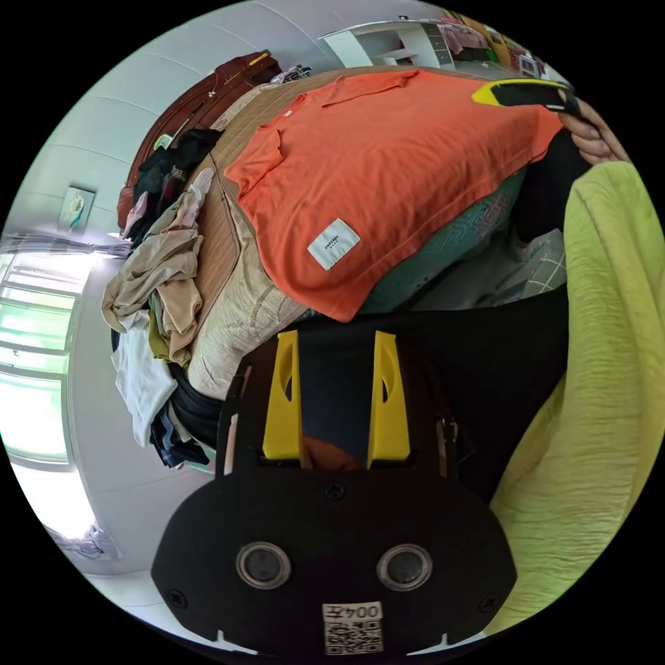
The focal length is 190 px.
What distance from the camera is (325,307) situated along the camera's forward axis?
304mm
